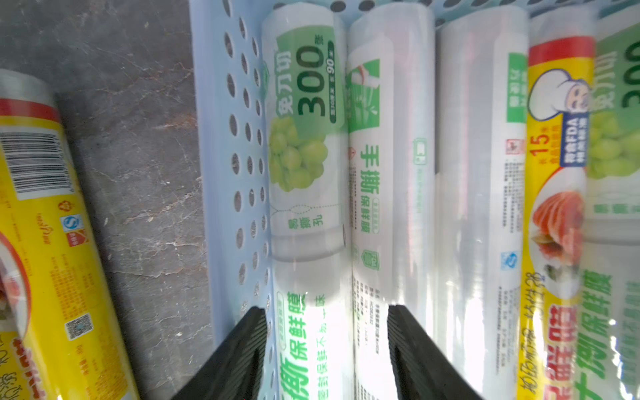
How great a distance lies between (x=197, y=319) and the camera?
0.170 meters

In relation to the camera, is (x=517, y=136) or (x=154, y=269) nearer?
(x=517, y=136)

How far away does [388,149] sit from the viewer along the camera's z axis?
113 millimetres

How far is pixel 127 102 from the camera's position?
15.6cm

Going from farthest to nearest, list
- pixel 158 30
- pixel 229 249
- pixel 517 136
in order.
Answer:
1. pixel 158 30
2. pixel 517 136
3. pixel 229 249

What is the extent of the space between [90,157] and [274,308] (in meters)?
0.167

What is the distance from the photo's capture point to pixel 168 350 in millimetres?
172

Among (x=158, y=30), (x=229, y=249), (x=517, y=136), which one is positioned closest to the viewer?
(x=229, y=249)

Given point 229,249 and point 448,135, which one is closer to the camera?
point 229,249

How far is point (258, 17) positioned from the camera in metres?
0.113

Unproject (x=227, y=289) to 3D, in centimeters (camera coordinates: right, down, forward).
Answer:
(-3.4, 3.2, 8.1)

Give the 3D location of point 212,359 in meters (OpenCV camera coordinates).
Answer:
(-0.030, 0.043, 0.062)

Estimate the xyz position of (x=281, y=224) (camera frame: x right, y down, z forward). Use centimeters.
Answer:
(-2.1, 1.4, 11.7)

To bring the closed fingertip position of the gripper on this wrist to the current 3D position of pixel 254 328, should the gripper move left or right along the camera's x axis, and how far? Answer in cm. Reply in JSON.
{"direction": "left", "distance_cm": 2.4}

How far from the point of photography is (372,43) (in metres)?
0.111

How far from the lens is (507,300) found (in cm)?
11.8

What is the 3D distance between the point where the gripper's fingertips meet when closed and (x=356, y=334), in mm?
49

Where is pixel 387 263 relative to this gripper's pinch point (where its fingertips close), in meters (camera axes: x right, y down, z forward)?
(0.035, -0.017, 0.024)

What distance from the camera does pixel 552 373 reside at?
5.15 inches

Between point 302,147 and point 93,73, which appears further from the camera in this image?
point 93,73

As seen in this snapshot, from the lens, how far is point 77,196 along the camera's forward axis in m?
0.150

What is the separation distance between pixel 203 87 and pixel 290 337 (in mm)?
117

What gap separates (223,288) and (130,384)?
0.165m

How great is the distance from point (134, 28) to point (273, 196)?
0.151 m

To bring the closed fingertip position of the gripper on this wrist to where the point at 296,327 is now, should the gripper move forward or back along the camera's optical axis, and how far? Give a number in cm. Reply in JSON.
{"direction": "forward", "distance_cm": 2.3}

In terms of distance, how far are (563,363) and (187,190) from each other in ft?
0.844

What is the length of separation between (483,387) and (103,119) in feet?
0.942
